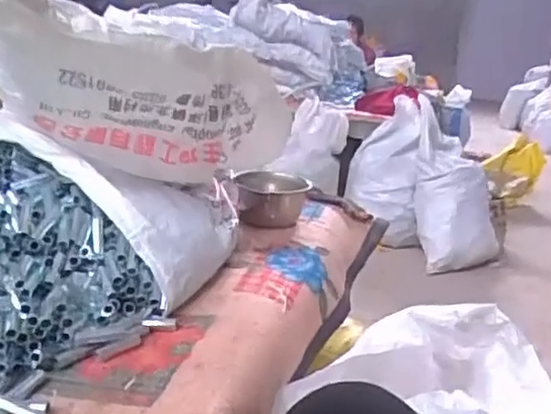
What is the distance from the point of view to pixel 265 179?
103.9 cm

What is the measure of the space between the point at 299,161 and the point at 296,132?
0.115 meters

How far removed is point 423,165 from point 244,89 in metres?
1.822

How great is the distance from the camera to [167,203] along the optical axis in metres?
0.740

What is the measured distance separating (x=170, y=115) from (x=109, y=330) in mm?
246

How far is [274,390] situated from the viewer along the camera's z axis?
2.037 feet

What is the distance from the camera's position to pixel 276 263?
0.809 metres

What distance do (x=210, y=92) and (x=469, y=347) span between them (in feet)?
1.420

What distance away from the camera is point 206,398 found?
0.513 m

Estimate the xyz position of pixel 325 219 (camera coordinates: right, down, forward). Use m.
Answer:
(0.083, 0.020, 1.028)

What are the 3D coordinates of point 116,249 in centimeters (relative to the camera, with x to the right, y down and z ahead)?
(-16.8, 4.5, 67.0)

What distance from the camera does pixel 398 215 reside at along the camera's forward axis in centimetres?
244.6

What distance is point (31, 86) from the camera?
0.589 meters

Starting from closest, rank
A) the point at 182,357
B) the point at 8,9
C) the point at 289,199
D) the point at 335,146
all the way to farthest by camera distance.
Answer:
1. the point at 8,9
2. the point at 182,357
3. the point at 289,199
4. the point at 335,146

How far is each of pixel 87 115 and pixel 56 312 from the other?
203 millimetres

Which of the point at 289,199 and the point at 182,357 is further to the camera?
the point at 289,199

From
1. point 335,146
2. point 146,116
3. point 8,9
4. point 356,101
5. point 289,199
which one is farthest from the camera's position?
point 356,101

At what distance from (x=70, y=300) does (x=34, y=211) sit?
0.460ft

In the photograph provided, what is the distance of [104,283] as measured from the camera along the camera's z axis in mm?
641

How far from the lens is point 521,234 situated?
8.816 ft

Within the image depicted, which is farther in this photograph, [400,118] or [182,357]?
[400,118]

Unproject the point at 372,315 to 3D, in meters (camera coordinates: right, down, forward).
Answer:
(0.340, 0.381, 2.198)
